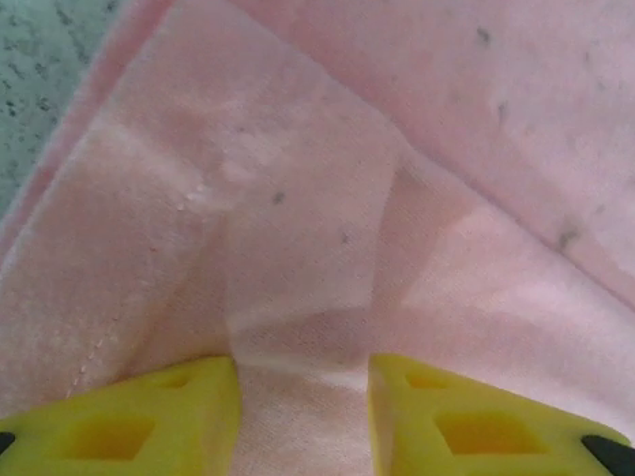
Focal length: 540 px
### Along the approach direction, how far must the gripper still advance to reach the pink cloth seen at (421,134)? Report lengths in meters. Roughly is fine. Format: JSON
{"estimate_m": 0.02}

